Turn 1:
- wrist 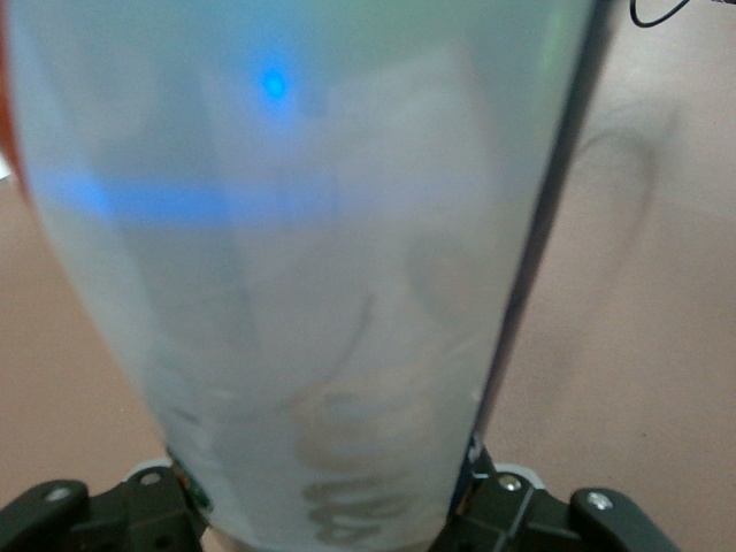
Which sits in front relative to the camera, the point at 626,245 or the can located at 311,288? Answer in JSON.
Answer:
{"answer": "can located at 311,288"}
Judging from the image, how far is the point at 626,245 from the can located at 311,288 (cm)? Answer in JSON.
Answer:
{"answer_cm": 28.1}
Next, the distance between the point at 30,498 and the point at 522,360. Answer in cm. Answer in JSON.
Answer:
{"answer_cm": 22.2}
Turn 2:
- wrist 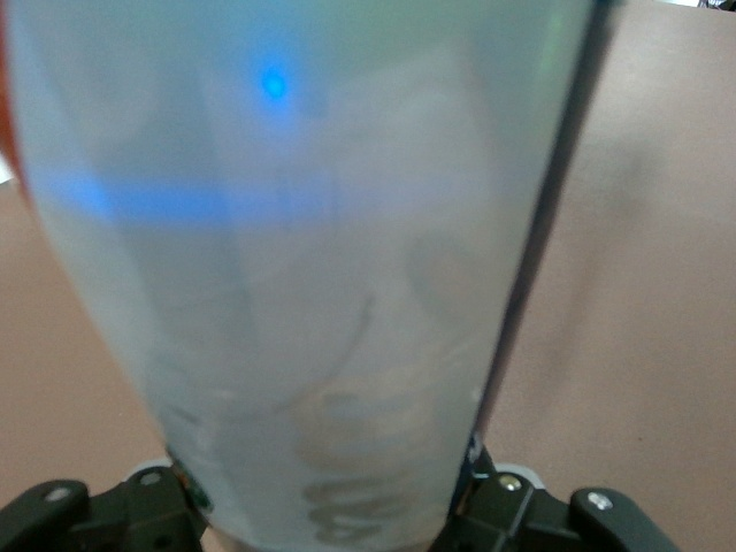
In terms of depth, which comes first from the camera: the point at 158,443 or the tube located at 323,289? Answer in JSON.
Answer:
{"answer": "tube located at 323,289"}
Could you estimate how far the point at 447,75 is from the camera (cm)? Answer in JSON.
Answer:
{"answer_cm": 10.5}
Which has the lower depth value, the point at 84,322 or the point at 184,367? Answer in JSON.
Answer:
{"answer": "point at 184,367"}
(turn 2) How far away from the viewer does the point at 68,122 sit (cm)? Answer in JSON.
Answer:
{"answer_cm": 10.2}
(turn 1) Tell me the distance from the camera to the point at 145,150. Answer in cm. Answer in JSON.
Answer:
{"answer_cm": 12.3}
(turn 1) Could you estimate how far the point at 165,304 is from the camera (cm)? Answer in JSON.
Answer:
{"answer_cm": 13.0}
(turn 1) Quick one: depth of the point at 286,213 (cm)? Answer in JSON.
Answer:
{"answer_cm": 12.1}
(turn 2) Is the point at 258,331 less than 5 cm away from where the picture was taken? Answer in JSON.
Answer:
{"answer": false}
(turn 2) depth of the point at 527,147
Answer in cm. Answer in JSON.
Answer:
{"answer_cm": 25.7}
